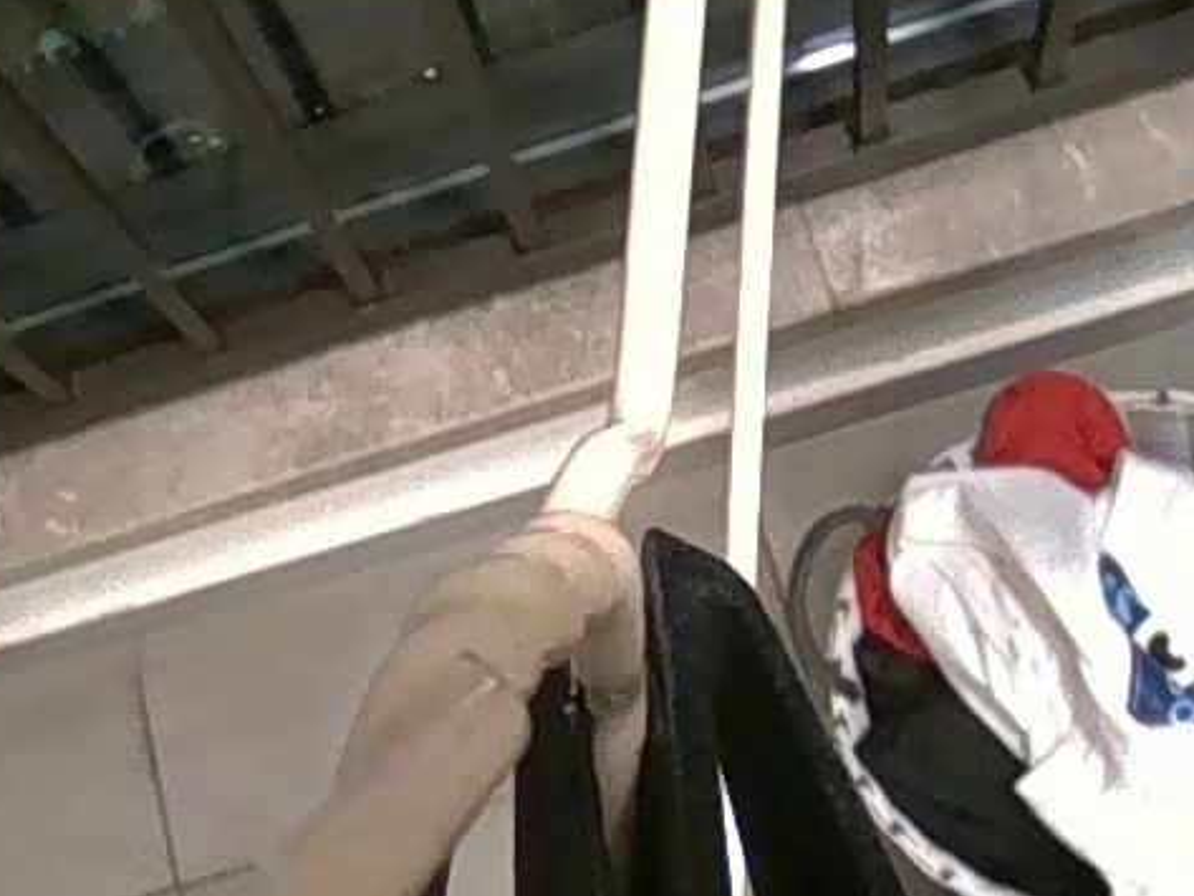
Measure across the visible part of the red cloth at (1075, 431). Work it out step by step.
Physical size ~ 9.0 cm
Opposite edges: (985, 409), (1127, 444)
Size in pixels = sqrt((1127 - 985)**2 + (444 - 409)**2) = 146 px
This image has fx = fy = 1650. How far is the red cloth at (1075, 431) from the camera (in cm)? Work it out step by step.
Depth = focal length * physical size / size in pixels = 1650 * 9.0 / 146 = 101.7 cm
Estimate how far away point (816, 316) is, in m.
1.188
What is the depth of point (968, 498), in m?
1.003
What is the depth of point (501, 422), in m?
1.220
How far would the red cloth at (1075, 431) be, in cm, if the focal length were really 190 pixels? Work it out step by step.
Depth = focal length * physical size / size in pixels = 190 * 9.0 / 146 = 11.7 cm
